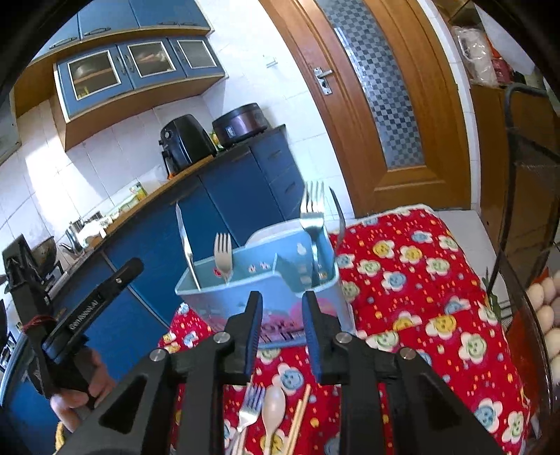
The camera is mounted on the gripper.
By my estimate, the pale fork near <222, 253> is 266 mm from the camera.
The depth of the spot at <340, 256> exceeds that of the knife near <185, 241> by 95 mm.
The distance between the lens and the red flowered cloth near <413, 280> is 265 mm.
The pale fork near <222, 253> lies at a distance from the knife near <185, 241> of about 69 mm.
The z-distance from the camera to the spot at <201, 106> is 1323 mm.
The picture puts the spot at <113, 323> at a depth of 474 mm.
